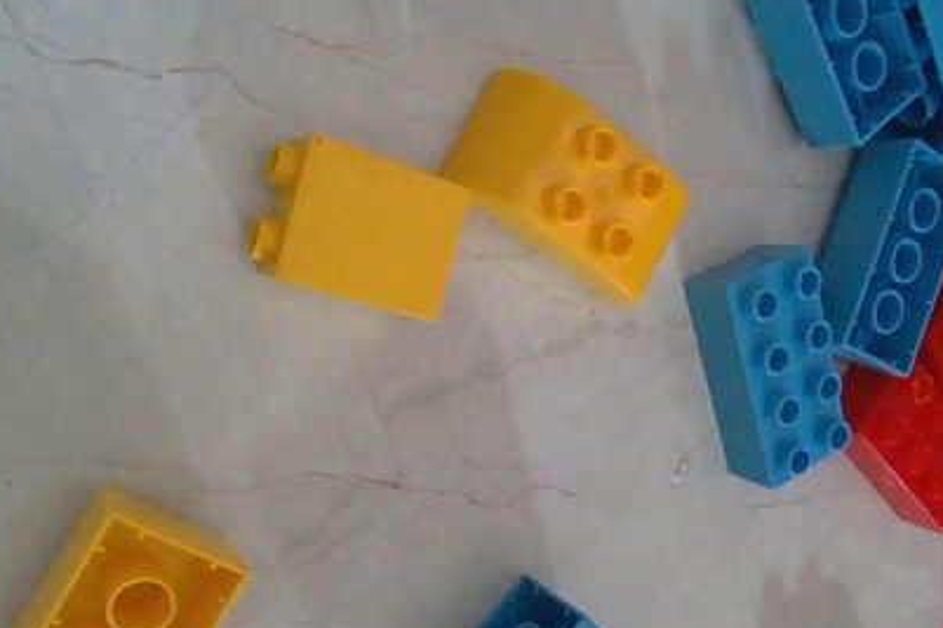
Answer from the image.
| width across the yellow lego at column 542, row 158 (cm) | 3.3 |
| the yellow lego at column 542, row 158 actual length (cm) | 6.0 |
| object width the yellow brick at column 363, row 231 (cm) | 4.0 |
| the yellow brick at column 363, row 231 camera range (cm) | 19.9 |
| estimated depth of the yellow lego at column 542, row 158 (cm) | 21.2 |
